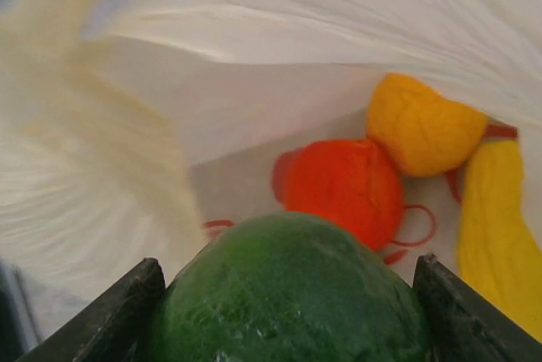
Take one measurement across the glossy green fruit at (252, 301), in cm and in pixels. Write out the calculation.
Actual span ≈ 4.8 cm
Opposite edges: (162, 301), (418, 301)
Span in pixels = 418 - 162 = 256 px
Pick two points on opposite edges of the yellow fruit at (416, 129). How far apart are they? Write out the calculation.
Actual span ≈ 6.4 cm
Opposite edges: (369, 106), (468, 156)
Span in pixels = √((468 - 369)² + (156 - 106)²) = 111 px
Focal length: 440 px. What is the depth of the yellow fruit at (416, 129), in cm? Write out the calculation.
Depth = focal length × actual span / span in pixels = 440 × 6.4 / 111 = 25.4 cm
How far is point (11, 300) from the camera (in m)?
0.355
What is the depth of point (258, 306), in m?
0.071
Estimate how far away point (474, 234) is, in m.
0.241
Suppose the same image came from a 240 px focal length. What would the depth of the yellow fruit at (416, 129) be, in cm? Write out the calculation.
Depth = focal length × actual span / span in pixels = 240 × 6.4 / 111 = 13.8 cm
